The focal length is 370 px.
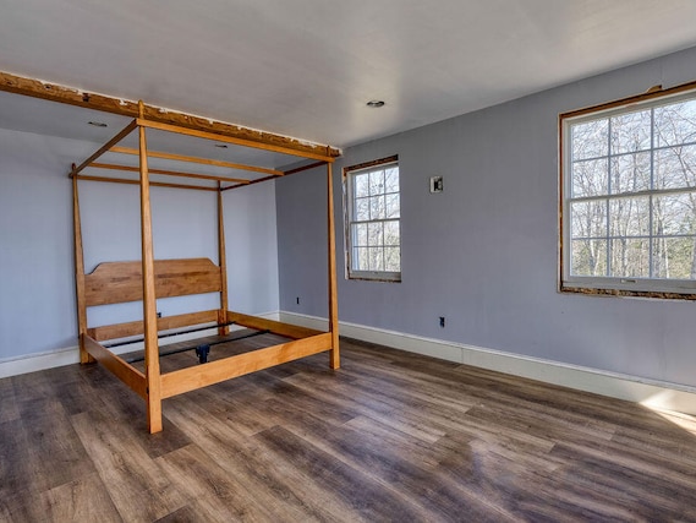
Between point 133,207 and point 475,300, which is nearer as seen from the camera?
point 475,300

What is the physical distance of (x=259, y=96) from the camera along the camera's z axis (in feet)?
10.5

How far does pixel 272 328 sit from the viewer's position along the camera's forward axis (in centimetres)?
425

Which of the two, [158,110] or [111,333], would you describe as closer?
[158,110]

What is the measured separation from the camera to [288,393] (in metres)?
3.24

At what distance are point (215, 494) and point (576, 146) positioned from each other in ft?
11.7

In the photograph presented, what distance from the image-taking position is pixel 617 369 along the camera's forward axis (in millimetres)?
2807

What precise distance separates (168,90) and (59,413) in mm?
2665

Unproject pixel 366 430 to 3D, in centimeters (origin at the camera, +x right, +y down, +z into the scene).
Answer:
(13, 114, 253)

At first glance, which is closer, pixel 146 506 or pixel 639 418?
pixel 146 506

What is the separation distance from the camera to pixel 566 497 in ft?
5.83

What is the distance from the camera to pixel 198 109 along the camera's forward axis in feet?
11.5

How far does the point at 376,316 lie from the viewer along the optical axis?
4.71m

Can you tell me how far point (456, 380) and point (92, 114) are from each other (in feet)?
13.3

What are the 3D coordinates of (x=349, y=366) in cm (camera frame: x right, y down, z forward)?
(2, 109, 386)

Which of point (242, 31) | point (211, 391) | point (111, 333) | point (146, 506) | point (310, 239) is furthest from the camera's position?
point (310, 239)

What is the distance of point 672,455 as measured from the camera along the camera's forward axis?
206 cm

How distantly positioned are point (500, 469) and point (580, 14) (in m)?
2.58

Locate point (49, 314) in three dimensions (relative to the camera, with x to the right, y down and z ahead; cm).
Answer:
(-319, 56, 415)

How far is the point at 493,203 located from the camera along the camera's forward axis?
11.5 feet

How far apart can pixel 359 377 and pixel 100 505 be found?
2098 mm

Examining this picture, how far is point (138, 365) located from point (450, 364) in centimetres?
334

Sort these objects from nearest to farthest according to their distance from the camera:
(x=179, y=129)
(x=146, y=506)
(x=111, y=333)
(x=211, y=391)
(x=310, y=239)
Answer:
(x=146, y=506), (x=179, y=129), (x=211, y=391), (x=111, y=333), (x=310, y=239)
